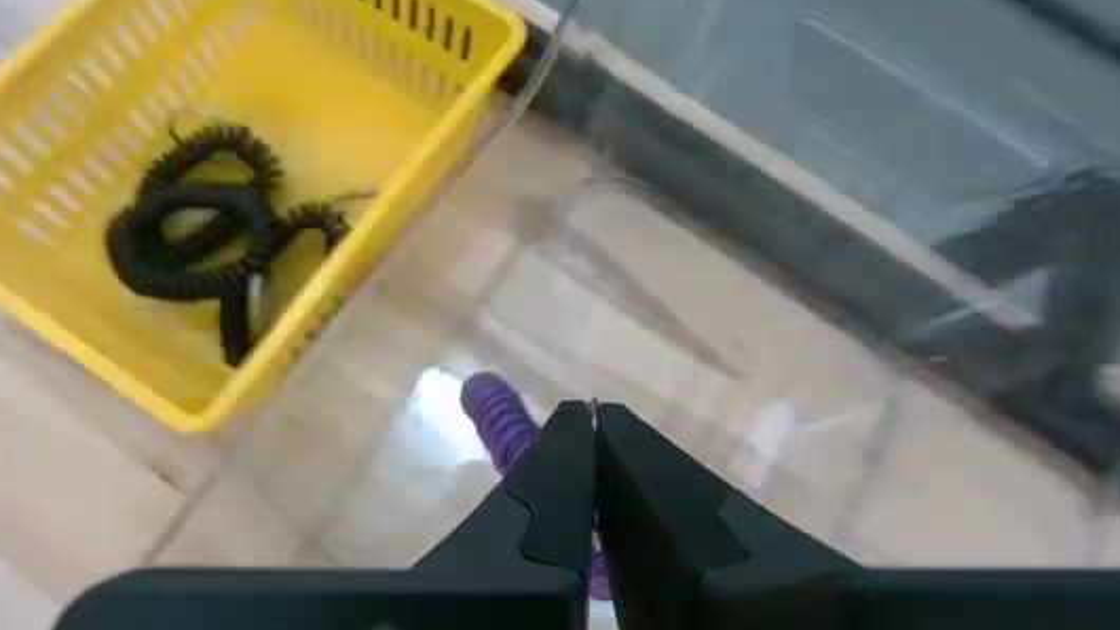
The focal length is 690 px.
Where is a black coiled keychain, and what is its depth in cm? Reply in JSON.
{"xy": [155, 261], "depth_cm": 21.4}
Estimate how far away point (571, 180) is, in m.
0.258
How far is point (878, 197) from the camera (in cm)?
25.2
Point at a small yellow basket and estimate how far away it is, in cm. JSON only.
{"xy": [286, 28], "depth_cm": 25.7}
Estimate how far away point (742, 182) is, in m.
0.247
